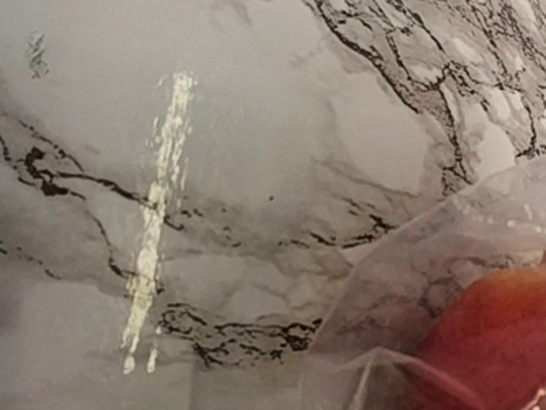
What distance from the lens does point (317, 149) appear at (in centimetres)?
9.7

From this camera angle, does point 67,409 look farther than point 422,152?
No

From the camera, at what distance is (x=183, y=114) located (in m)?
0.084

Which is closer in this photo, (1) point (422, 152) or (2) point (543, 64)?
(1) point (422, 152)

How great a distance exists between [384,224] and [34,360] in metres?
0.079

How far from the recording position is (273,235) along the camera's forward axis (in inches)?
3.60

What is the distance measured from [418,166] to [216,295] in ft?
0.196

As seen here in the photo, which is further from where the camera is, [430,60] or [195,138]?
[430,60]

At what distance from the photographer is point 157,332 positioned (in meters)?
0.079

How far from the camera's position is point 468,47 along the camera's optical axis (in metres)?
0.124

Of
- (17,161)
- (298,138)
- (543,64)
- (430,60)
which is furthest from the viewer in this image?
(543,64)

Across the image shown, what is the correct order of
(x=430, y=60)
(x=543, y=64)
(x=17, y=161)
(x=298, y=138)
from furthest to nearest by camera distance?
1. (x=543, y=64)
2. (x=430, y=60)
3. (x=298, y=138)
4. (x=17, y=161)

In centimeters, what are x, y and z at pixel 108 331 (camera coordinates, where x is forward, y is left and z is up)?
(7.5, 2.9, -2.2)

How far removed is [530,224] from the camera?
5.35 inches

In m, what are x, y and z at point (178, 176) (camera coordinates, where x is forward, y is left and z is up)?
(0.083, 0.017, 0.005)

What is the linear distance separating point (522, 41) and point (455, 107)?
0.052m

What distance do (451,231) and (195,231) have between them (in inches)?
2.72

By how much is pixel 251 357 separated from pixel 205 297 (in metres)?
0.016

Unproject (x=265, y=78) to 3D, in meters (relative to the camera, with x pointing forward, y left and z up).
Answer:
(0.092, 0.002, 0.026)

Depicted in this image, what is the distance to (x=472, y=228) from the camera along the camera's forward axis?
12.0cm

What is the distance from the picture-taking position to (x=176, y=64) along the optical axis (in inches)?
3.29

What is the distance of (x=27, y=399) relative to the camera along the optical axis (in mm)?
67

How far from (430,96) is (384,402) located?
0.253ft
